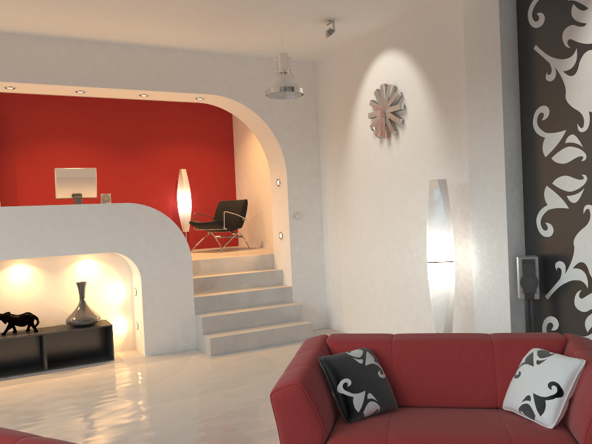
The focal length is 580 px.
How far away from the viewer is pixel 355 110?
6894 mm

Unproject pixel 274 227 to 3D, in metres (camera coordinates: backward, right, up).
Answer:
(-7.85, -0.28, -0.08)

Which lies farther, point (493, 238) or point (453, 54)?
point (453, 54)

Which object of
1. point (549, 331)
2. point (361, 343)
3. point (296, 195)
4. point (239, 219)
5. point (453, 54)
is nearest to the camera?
point (361, 343)

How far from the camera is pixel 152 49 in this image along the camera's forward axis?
6.68 metres

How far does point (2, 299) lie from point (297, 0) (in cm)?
440

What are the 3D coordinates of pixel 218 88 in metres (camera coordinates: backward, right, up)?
(-7.04, -0.93, 1.60)

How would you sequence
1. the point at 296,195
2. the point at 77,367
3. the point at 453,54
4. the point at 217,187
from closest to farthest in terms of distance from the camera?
1. the point at 453,54
2. the point at 77,367
3. the point at 296,195
4. the point at 217,187

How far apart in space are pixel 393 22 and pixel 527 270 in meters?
3.08

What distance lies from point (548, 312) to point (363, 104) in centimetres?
324

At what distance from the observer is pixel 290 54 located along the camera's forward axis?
23.8 ft

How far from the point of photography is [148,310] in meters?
6.63

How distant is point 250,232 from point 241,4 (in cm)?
497

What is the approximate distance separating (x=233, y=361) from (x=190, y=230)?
4.18m

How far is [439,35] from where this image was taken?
5.57 meters

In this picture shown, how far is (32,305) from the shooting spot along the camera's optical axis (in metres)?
6.50

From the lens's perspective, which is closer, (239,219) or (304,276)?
(304,276)

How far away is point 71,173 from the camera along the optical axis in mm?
6835

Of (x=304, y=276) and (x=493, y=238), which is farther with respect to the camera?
(x=304, y=276)

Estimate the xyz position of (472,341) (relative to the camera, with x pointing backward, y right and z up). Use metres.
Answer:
(-3.46, 1.06, -0.72)

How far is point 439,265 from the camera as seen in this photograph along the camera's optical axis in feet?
16.6

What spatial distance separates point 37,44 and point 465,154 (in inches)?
177

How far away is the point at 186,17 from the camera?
574 cm
